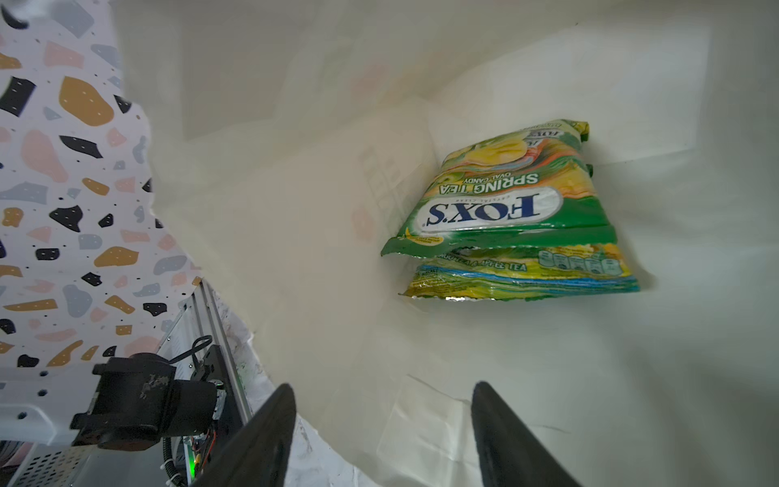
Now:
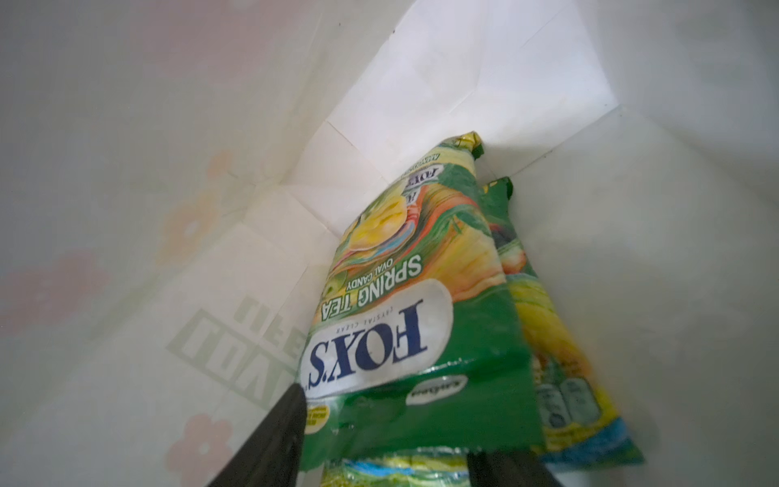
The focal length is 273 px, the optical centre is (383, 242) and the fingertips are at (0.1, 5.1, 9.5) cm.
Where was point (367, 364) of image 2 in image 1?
[486, 217]
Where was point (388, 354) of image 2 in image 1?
[503, 216]
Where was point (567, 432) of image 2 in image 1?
[600, 275]
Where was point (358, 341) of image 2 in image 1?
[476, 207]
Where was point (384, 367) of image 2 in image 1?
[500, 220]
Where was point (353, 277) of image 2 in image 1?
[469, 177]
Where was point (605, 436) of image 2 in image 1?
[621, 279]
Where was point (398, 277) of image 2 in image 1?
[517, 182]
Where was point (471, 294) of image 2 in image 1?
[577, 196]
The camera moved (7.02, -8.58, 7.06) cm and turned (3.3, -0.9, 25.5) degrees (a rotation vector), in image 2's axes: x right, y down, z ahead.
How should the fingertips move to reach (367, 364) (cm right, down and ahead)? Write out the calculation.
Match in image 1: (486, 217)
Lens distortion: small
Without the rotation = (486, 217) rotated by (-3.3, 0.9, -25.5) degrees = (473, 190)
Shift in y = 190 − 364 = -174 px
Pixels from centre = 190 − 242 = -52 px
Depth = (focal length × move down − pixels from centre × move ahead) ÷ shift = (273 × (-8.58) − (-52) × 7.06) ÷ (-174) = (-2342.34 − (-367.12)) ÷ (-174) = -1975.22 ÷ (-174) = 11.4 cm
Right of the camera ≈ -0.7 cm
Down from the camera ≈ 4.7 cm
Offset = (right, down, depth) − fingertips = (-0.7, 4.7, 11.4) − (0.1, 5.1, 9.5) = (-0.8, -0.4, 1.9) cm
Is that point where the fingertips would close? no
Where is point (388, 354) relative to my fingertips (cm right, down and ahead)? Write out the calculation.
Match in image 1: (503, 216)
Lens distortion: small
Without the rotation = (503, 216) rotated by (-3.3, 0.9, -25.5) degrees = (487, 181)
Shift in y = 181 − 354 = -173 px
Pixels from centre = 181 − 242 = -61 px
Depth = (focal length × move down − pixels from centre × move ahead) ÷ shift = (273 × (-8.58) − (-61) × 7.06) ÷ (-173) = (-2342.34 − (-430.66)) ÷ (-173) = -1911.68 ÷ (-173) = 11.1 cm
Right of the camera ≈ 0.2 cm
Down from the camera ≈ 4.2 cm
Offset = (right, down, depth) − fingertips = (0.2, 4.2, 11.1) − (0.1, 5.1, 9.5) = (0.1, -0.9, 1.6) cm
Is that point where the fingertips would close? no
